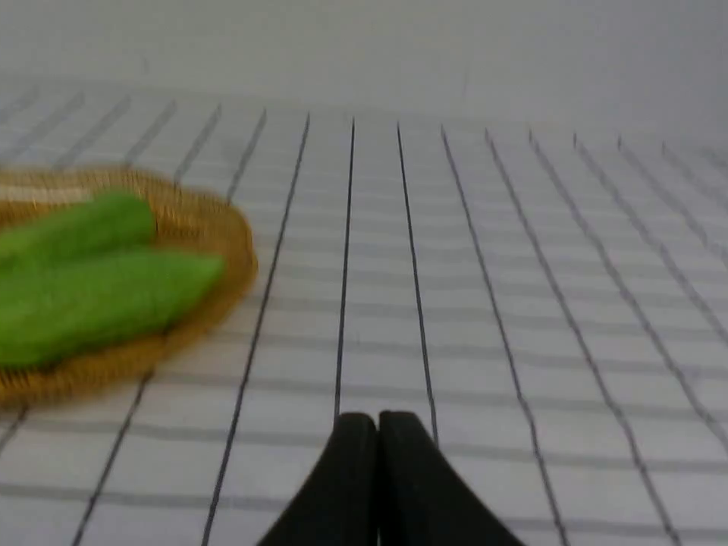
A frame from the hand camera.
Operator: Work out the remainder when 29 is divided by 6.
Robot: The remainder is 5.
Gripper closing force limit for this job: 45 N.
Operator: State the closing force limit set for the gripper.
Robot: The gripper's closing force limit is 45 N.
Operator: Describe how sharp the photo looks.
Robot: The photo is soft and blurry, with no crisp edges on the objects.
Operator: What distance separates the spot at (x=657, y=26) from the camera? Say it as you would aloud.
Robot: six hundred eighty-eight millimetres
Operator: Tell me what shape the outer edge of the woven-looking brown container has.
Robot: Its visible edge is curved and rounded.
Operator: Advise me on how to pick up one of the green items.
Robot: Grip it gently around its middle and lift it straight up so it clears the rim.
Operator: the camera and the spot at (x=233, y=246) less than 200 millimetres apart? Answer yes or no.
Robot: no
